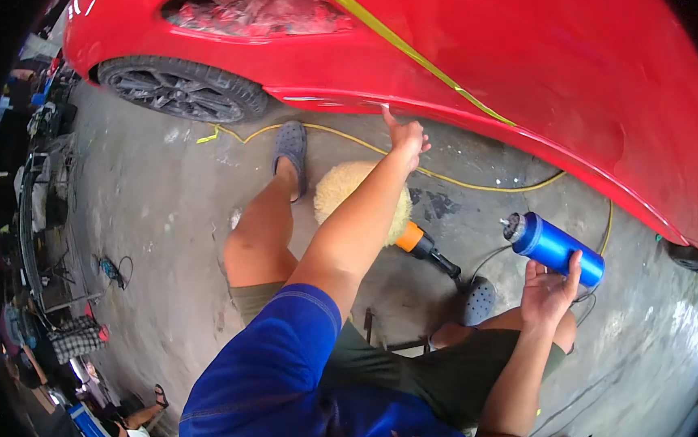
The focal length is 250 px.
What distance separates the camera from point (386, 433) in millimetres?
201

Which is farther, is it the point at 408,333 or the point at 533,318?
the point at 408,333

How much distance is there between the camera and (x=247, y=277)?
1.265 feet

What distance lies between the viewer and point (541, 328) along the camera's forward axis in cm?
26.0

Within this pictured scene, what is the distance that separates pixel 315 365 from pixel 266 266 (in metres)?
0.212

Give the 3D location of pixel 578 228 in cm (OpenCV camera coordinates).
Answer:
(82.6, 2.1, 61.6)

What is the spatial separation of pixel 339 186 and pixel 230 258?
0.301 meters

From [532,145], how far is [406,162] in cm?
46.8

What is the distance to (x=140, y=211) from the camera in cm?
103.7

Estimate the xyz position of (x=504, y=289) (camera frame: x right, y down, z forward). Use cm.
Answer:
(52.8, 23.4, 70.3)

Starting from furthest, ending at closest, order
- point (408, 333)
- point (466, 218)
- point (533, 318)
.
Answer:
1. point (408, 333)
2. point (466, 218)
3. point (533, 318)

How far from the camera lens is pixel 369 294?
0.802 metres

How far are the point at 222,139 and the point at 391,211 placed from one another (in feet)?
2.878

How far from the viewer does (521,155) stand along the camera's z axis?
0.671 metres

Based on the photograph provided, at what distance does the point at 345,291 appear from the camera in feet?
1.066

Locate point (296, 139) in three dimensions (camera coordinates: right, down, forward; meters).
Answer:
(-0.176, -0.266, 0.799)

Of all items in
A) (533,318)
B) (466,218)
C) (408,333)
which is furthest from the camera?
(408,333)

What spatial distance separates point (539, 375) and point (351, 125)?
86.8 centimetres

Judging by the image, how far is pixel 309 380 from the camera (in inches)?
7.49

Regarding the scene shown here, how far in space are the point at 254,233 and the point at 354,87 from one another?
387 mm

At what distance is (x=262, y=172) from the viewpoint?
2.983 feet

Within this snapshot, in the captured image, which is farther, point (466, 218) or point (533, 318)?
point (466, 218)
